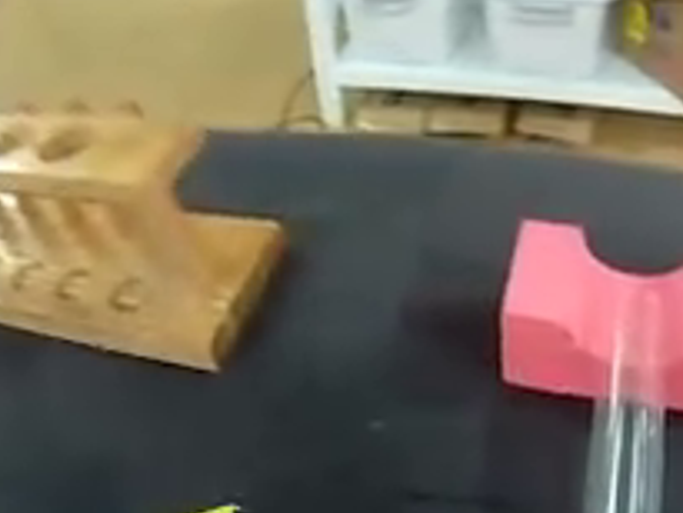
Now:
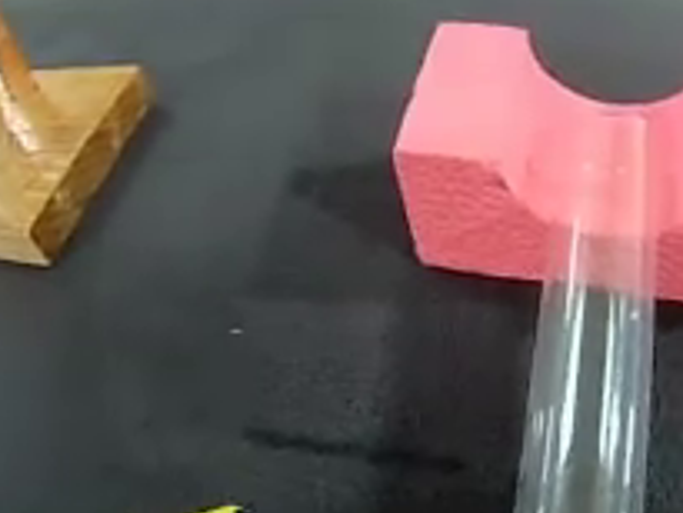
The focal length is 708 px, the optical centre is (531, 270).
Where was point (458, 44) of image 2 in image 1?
[537, 239]
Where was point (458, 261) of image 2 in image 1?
[532, 382]
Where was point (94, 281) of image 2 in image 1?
[254, 384]
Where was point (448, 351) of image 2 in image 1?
[526, 442]
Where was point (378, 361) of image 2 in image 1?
[479, 447]
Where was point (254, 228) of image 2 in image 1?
[382, 353]
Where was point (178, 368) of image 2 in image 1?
[334, 449]
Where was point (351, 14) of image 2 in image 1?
[435, 188]
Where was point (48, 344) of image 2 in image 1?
[222, 428]
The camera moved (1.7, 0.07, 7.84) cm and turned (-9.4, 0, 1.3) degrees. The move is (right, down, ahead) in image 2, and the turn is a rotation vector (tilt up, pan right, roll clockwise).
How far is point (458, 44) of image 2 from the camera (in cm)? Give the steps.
Match in image 1: (537, 239)
Lens distortion: too large to triangulate
Depth ~ 14.8 cm
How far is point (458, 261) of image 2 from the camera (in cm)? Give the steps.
Match in image 1: (532, 382)
Lens distortion: small
Corrected for the turn = (532, 382) rotated by (9.4, 0, -1.3) degrees = (533, 265)
Parallax in x = 533 - 458 = 75 px
Pixels from centre = 533 - 531 = 2 px
Depth = (focal length * move right - pixels from centre * move ahead) / parallax = (708 * 1.7 - 2 * 7.84) / 75 = (1203.6 - 15.68) / 75 = 1187.92 / 75 = 15.8 cm
